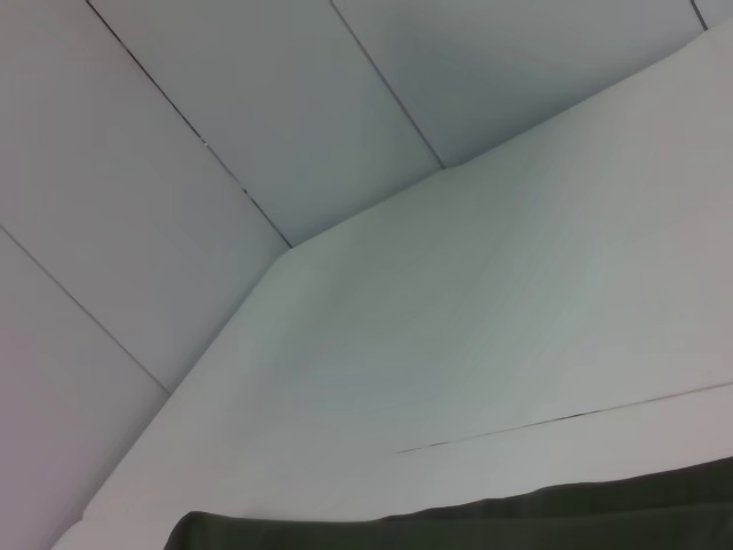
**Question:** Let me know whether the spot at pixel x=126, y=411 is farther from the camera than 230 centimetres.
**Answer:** no

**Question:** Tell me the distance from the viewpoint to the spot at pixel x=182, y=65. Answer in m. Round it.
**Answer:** Looks like 1.13 metres.

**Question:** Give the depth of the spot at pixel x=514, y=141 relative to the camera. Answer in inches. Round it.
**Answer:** Its depth is about 38 inches.

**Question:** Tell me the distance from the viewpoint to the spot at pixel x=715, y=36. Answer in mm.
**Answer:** That's 796 millimetres.

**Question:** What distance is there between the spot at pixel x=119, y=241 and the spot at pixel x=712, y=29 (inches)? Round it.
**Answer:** Roughly 34 inches.

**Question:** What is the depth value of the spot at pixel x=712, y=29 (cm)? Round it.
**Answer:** About 82 centimetres.

